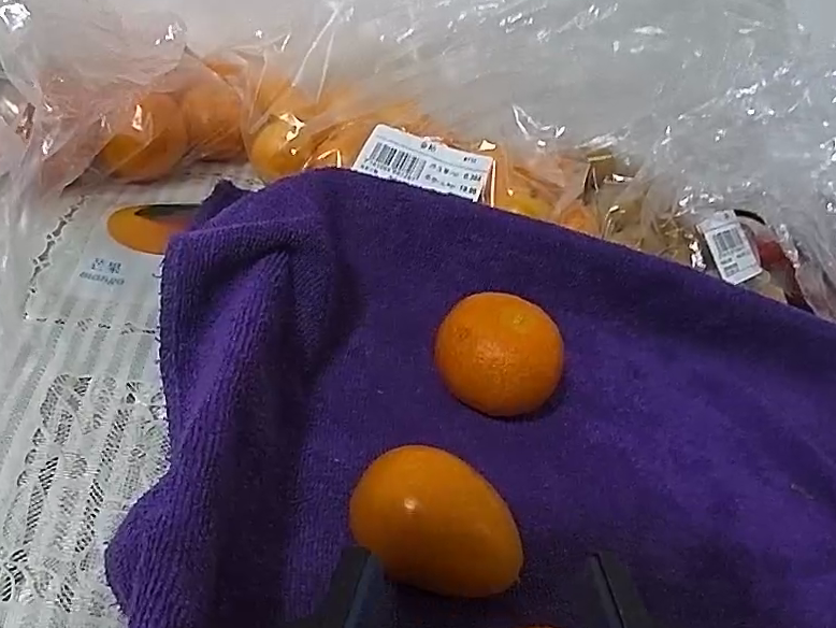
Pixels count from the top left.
The real width of the small orange near (495, 344) is roughly 4.0cm.
Out of the purple cloth near (722, 436) and the small orange near (495, 344), the one further from the camera is the purple cloth.
The orange oval fruit near (430, 518) appears at a camera distance of 14.2cm.
